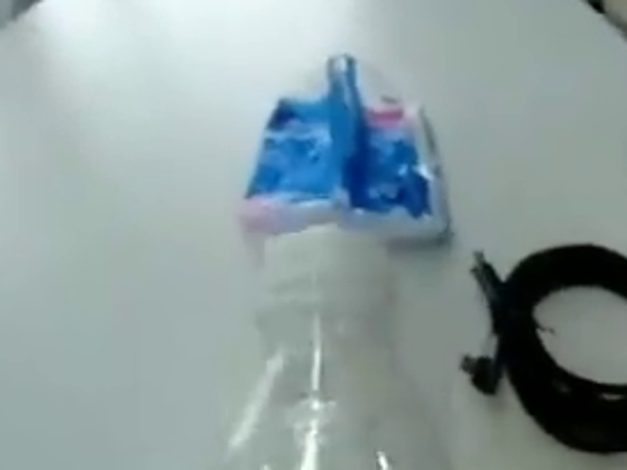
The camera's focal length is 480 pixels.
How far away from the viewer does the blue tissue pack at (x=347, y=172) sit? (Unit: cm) 22.9 cm.
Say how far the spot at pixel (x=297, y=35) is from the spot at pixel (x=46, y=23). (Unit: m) 0.650 m.
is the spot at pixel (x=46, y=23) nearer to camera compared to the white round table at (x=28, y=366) No.
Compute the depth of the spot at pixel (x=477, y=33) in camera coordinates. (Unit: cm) 44.8 cm.
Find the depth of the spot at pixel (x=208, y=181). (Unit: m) 0.299 m.
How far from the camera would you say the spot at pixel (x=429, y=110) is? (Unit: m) 0.335 m.
